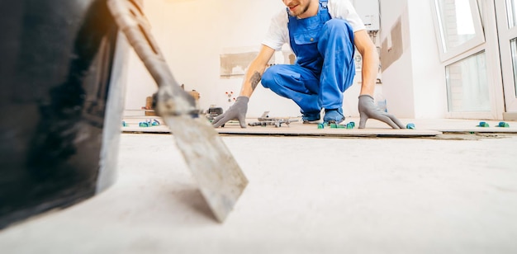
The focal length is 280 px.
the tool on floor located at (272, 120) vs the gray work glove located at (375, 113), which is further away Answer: tool on floor
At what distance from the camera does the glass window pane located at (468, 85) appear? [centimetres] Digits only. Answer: 215
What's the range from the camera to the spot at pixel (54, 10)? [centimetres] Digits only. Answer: 43
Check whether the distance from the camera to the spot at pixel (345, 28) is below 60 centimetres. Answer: No
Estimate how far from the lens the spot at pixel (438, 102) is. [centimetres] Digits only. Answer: 236
